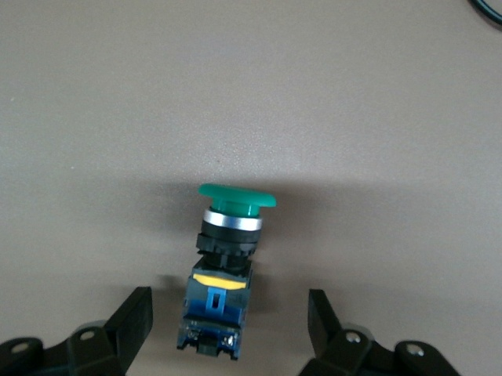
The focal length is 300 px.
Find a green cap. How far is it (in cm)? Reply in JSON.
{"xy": [234, 201], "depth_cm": 13.9}
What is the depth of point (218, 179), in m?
0.17
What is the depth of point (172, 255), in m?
0.17
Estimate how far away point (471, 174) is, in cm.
16.5
